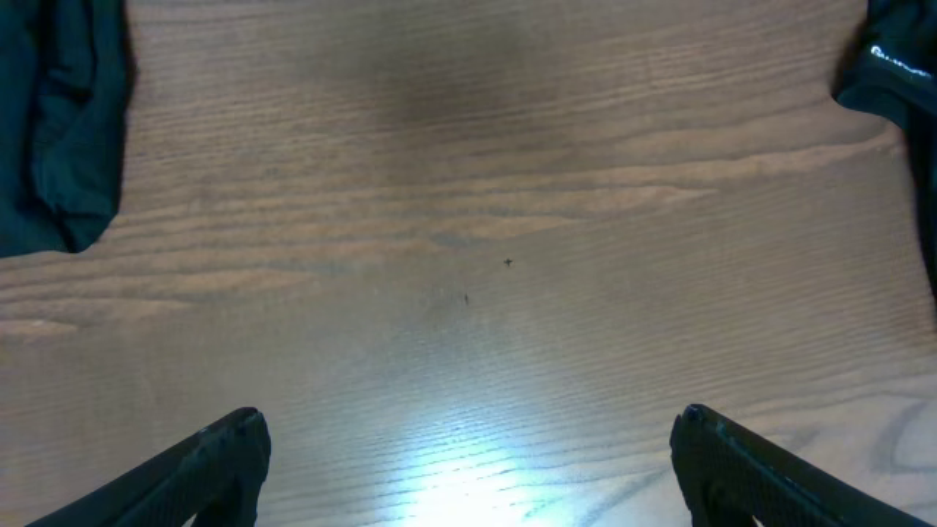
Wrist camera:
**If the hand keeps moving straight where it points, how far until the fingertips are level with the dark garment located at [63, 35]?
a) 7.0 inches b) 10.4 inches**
b)

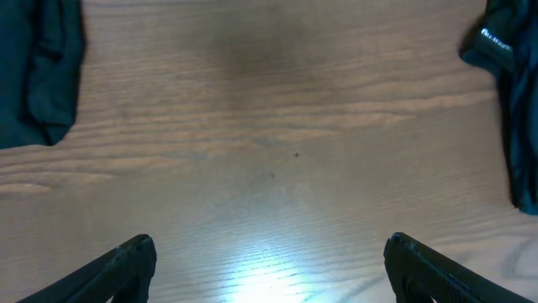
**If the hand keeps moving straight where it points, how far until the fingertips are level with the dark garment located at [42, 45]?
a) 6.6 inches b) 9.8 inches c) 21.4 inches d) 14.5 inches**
b)

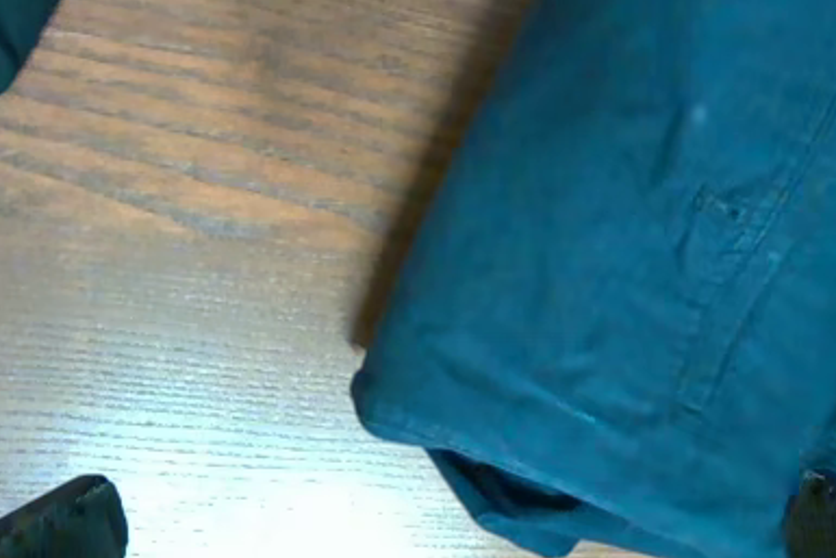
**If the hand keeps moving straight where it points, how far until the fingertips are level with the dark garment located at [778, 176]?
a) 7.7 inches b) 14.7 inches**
a)

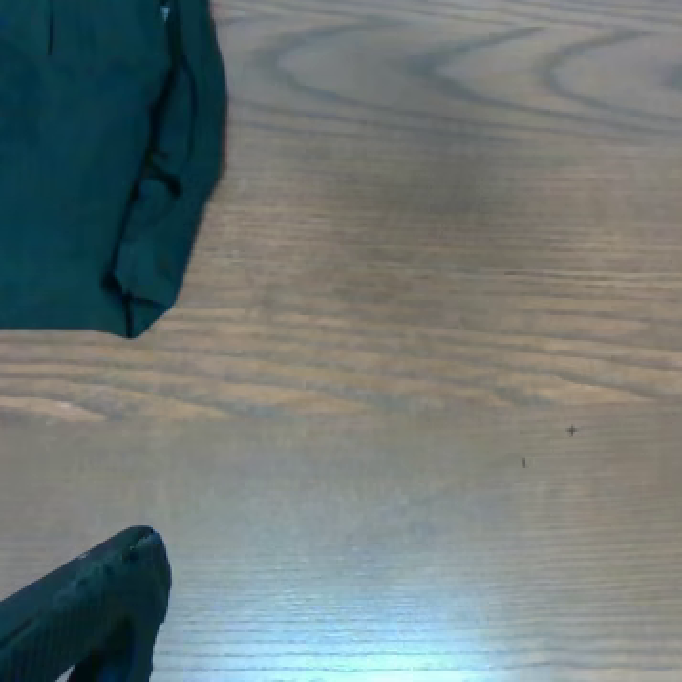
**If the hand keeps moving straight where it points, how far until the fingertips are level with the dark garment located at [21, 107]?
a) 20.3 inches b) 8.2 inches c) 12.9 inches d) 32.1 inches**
c)

